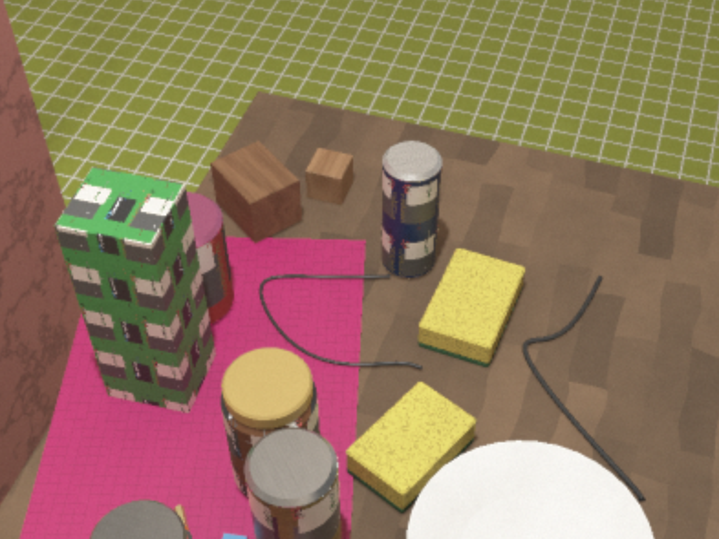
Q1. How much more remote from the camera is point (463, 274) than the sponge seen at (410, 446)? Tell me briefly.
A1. The depth gap between the sponge seen at (410, 446) and the farther point (463, 274) is 0.133m.

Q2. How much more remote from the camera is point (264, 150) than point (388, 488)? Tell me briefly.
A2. The depth gap between point (388, 488) and the farther point (264, 150) is 0.230m.

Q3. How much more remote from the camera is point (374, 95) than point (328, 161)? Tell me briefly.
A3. The depth gap between point (328, 161) and the farther point (374, 95) is 1.400m.

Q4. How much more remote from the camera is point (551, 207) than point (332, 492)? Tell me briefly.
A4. The depth gap between point (332, 492) and the farther point (551, 207) is 0.353m.

